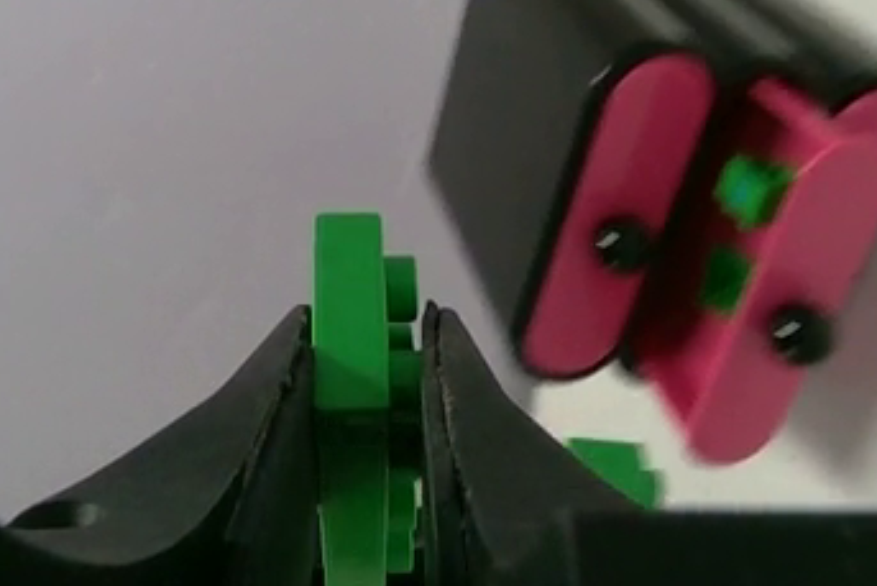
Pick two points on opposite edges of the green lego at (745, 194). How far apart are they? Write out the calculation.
Physical span: about 2.9 cm
Edges: (733, 219), (763, 163)
Span in the image = sqrt((763 - 733)^2 + (219 - 163)^2) = 64 px
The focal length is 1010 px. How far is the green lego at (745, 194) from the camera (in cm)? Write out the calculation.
Depth = focal length * physical span / span in the image = 1010 * 2.9 / 64 = 45.8 cm
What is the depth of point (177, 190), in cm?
82.3
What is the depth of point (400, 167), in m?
0.876
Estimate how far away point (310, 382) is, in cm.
11.7
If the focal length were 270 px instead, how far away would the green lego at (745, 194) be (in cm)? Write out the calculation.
Depth = focal length * physical span / span in the image = 270 * 2.9 / 64 = 12.2 cm
